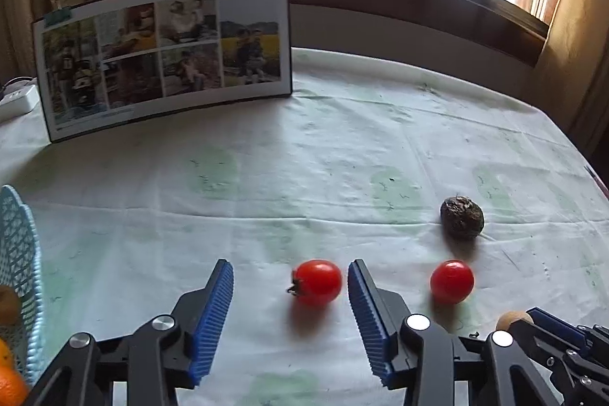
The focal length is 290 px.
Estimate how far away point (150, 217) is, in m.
0.195
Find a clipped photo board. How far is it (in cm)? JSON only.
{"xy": [167, 57], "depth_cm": 26.5}
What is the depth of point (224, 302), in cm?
10.2
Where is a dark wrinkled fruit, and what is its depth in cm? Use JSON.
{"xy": [461, 216], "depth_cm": 19.5}
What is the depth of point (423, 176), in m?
0.254
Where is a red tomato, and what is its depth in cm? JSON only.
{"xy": [317, 282], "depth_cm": 15.0}
